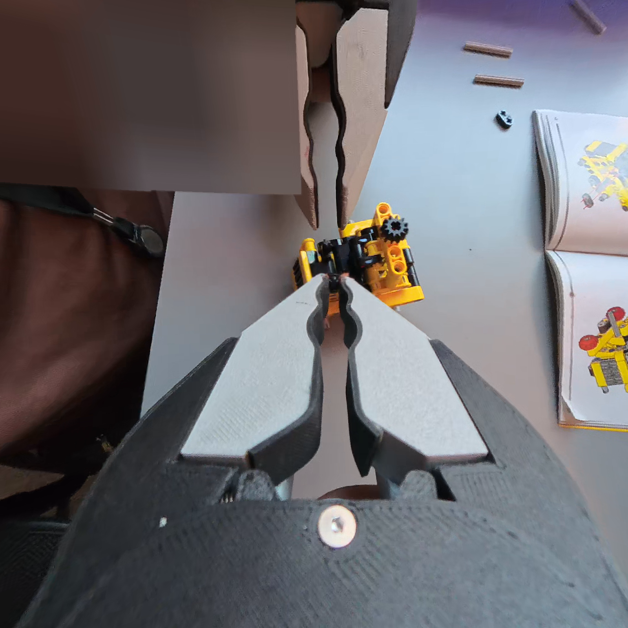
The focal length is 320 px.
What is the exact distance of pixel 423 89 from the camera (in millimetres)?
248

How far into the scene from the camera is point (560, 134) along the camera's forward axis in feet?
0.724

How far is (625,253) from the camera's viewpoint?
0.208 m

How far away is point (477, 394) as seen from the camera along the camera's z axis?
0.249ft

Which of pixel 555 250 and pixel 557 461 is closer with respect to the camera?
pixel 557 461

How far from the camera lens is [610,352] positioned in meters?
0.189

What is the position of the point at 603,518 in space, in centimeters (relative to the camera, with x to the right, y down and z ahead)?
(17.3, 12.2, 17.9)

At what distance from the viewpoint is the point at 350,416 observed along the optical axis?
79mm

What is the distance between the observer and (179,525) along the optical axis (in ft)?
0.170

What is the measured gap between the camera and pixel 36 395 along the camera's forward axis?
0.232 metres

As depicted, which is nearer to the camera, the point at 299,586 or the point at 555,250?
the point at 299,586

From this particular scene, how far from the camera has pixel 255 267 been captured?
0.733 feet

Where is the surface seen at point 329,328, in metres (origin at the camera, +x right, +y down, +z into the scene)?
(0.011, 0.010, 0.211)

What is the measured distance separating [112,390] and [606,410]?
0.395 m

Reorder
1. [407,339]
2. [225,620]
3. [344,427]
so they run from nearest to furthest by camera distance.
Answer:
[225,620]
[407,339]
[344,427]

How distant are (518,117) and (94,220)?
13.54 inches

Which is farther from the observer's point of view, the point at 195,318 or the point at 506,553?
the point at 195,318

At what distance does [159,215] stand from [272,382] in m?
0.296

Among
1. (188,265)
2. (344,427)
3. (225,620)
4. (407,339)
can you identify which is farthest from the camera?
(188,265)

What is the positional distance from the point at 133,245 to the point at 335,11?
0.228 metres

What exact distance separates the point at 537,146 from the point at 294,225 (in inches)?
7.82

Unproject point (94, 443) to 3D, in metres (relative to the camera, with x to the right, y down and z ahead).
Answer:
(-0.227, 0.134, 0.349)

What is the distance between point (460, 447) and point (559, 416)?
181mm
